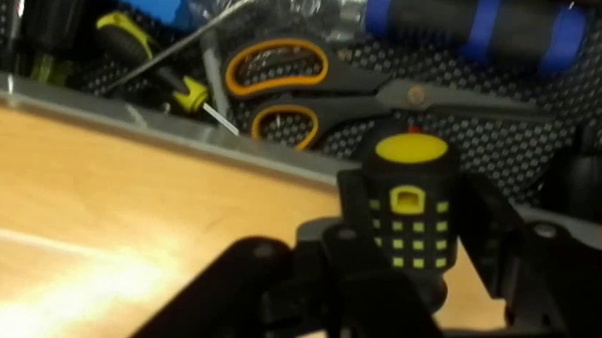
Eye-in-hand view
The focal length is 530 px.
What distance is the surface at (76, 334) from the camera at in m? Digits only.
0.257

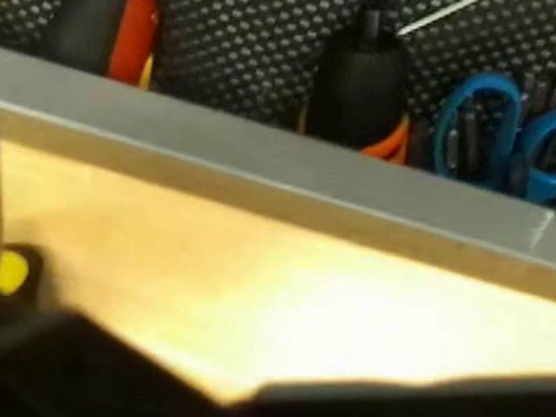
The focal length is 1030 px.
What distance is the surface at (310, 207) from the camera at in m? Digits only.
0.361

